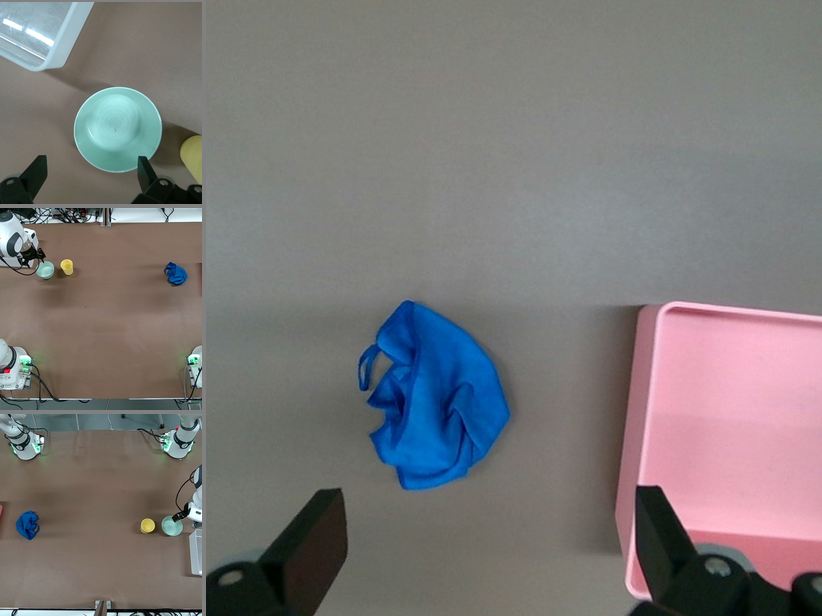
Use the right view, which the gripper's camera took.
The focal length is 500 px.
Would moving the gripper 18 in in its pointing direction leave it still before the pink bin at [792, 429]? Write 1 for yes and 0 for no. 0
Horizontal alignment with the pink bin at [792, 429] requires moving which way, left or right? right
